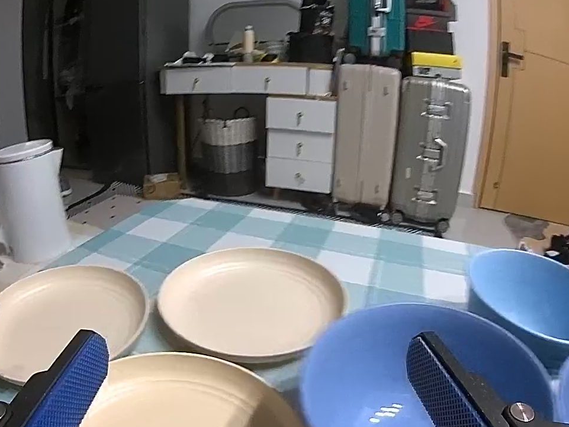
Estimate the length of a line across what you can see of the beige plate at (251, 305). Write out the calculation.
True span ≈ 21.7 cm
Opposite edges: (158, 305), (345, 305)
Span in the image = 345 - 158 = 187 px
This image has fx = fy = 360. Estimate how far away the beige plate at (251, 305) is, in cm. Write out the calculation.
Depth = focal length × true span / span in the image = 360 × 21.7 / 187 = 41.8 cm
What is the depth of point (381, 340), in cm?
28.1
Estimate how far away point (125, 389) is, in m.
0.292
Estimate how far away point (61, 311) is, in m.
0.396
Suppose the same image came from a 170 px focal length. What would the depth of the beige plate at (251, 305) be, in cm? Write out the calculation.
Depth = focal length × true span / span in the image = 170 × 21.7 / 187 = 19.7 cm
